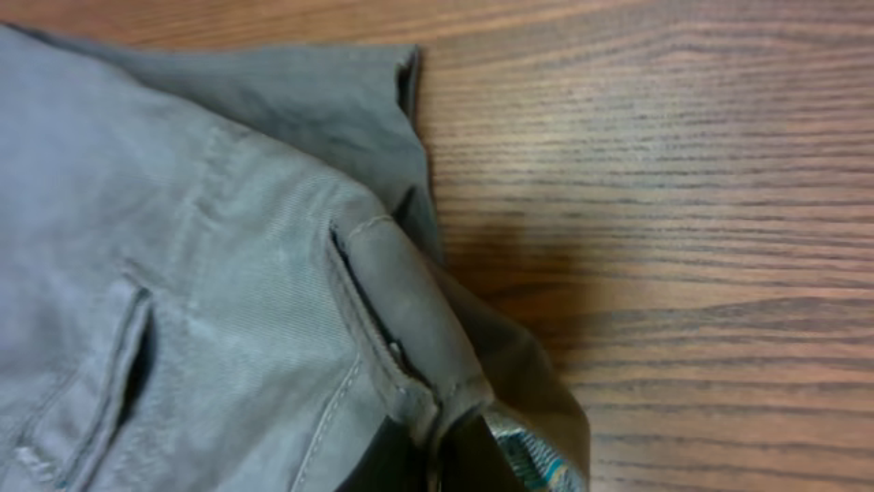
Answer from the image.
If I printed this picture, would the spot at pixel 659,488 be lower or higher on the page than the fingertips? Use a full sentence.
The spot at pixel 659,488 is lower in the picture.

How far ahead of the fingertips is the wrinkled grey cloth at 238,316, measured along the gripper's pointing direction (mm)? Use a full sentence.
The axial distance from the jaws to the wrinkled grey cloth at 238,316 is 75 mm.

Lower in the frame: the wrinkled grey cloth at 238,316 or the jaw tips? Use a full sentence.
In the frame, the jaw tips appear lower than the wrinkled grey cloth at 238,316.

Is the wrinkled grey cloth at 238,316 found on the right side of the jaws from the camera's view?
No.

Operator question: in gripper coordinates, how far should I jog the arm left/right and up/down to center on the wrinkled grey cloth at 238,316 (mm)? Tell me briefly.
It's 78 mm left and 28 mm down.

